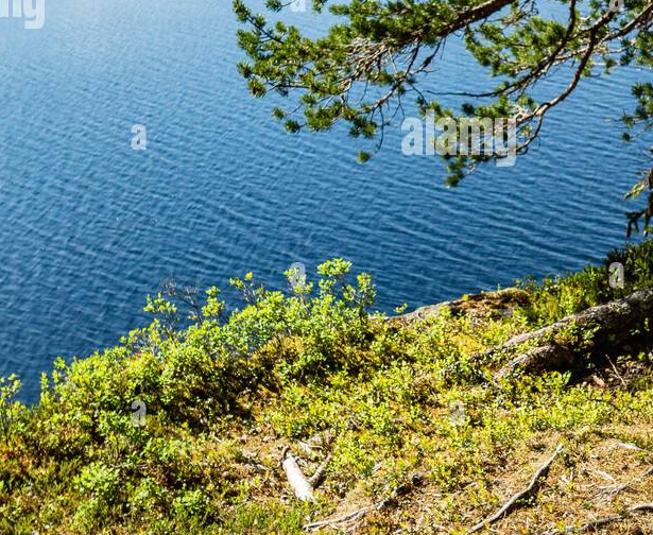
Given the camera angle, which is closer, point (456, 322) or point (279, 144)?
point (456, 322)

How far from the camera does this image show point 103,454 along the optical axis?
7.98m

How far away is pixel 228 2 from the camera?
43.7 m

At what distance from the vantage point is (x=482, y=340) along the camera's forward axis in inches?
354

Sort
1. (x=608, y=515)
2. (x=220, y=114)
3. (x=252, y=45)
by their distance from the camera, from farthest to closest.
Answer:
(x=220, y=114) → (x=252, y=45) → (x=608, y=515)

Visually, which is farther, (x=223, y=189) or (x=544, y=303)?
(x=223, y=189)

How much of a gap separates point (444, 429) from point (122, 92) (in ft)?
93.7

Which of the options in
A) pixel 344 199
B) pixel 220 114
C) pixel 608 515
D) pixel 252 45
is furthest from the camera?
pixel 220 114

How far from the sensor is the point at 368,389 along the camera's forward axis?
8210 mm

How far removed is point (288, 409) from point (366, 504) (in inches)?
96.3

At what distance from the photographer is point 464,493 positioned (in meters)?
5.79

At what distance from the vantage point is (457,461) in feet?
20.6

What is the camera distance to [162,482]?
7276 millimetres

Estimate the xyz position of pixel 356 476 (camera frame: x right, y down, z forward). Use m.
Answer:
(0.19, 1.28, 6.62)

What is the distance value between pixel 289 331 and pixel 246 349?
1.44ft

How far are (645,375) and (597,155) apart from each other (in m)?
17.7

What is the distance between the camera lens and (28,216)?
26120 millimetres

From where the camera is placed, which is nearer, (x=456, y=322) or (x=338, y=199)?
(x=456, y=322)

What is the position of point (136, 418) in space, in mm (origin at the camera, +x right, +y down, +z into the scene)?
(-1480, 1184, 8657)

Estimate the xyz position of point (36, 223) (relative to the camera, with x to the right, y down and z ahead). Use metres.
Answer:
(-6.77, -1.08, 25.77)

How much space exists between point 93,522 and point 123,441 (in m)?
1.33

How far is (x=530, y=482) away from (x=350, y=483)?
4.34ft

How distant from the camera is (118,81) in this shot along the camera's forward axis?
114 ft
